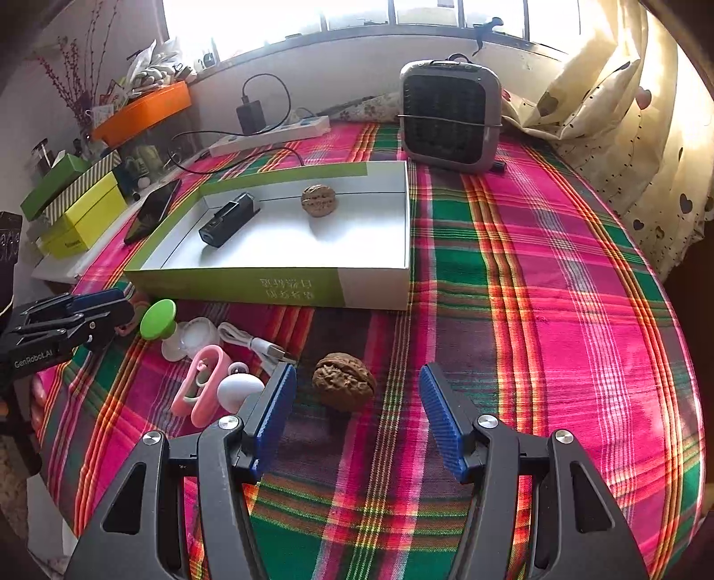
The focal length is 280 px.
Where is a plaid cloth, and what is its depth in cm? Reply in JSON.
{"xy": [539, 308], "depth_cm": 15.2}
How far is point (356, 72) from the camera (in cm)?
41.7
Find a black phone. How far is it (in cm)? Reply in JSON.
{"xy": [157, 204], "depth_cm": 33.1}
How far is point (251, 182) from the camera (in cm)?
26.2
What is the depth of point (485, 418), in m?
0.075
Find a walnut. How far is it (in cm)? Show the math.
Location: (343, 381)
Edge pixels: (314, 371), (373, 393)
Apparent size = √((373 − 314)² + (393 − 371)²) = 63 px
Real size ≈ 2.9 cm
Distance from the camera = focal length × real size ÷ apparent size = 280 × 2.9 ÷ 63 = 12.9 cm
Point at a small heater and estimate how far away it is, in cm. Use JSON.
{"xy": [450, 118], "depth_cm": 23.2}
